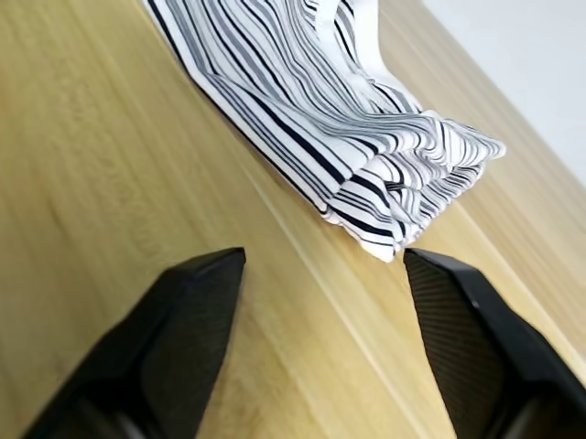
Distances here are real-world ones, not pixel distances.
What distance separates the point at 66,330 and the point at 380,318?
0.388ft

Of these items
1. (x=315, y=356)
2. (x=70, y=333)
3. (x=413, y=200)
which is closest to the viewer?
(x=70, y=333)

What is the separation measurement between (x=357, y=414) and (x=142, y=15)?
214 mm

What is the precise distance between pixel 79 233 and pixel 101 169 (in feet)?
0.088

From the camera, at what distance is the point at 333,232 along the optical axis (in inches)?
5.45

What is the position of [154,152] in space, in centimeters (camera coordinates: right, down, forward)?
(-5.9, -3.4, 11.5)

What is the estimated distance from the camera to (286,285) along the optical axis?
11.6 centimetres

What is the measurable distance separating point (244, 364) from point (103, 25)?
0.548ft

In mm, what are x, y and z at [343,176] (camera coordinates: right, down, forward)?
(22, -27, 130)

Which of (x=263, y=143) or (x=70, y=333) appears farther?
(x=263, y=143)

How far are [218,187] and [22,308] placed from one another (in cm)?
7.4

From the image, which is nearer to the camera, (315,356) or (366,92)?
(315,356)

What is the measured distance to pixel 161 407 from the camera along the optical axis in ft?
0.191

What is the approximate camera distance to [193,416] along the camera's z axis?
0.069 m

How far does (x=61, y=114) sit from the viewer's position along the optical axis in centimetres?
10.5

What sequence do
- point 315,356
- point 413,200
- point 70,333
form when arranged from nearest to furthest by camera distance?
point 70,333
point 315,356
point 413,200

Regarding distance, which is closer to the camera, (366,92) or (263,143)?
(263,143)

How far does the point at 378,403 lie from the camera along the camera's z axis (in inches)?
4.41

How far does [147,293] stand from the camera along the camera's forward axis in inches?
2.58

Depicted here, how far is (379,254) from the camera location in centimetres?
13.5

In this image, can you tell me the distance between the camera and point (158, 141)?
11.8cm

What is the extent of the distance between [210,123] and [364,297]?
11.2 centimetres

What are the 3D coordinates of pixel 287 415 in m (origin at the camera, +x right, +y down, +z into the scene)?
(-0.003, 0.061, 0.094)
